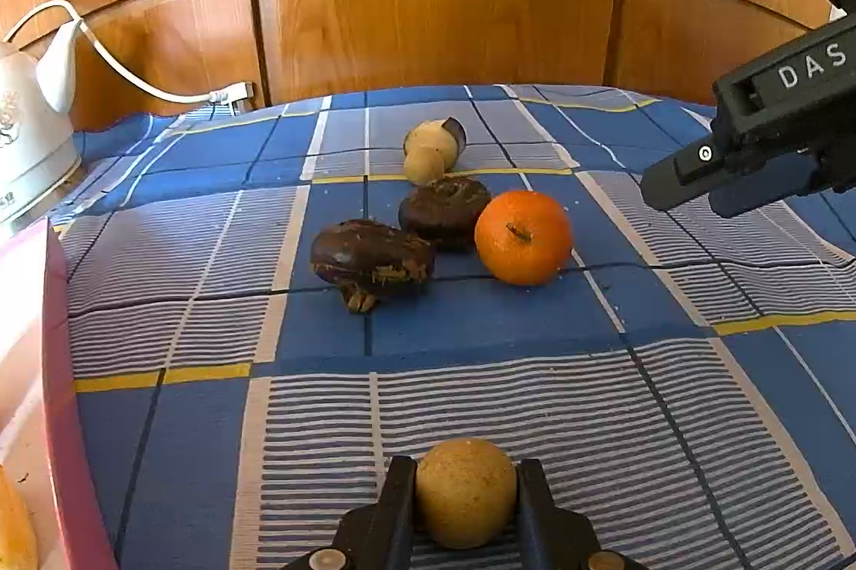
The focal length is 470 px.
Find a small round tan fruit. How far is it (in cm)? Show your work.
Pixel: (464, 478)
Edge pixels: (466, 438), (466, 548)
Apparent size = 548 - 438 = 110 px
Actual size: about 2.7 cm
Distance = focal length * actual size / apparent size = 470 * 2.7 / 110 = 11.5 cm
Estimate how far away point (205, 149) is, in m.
0.31
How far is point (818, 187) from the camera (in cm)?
15.4
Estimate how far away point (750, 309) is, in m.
0.19
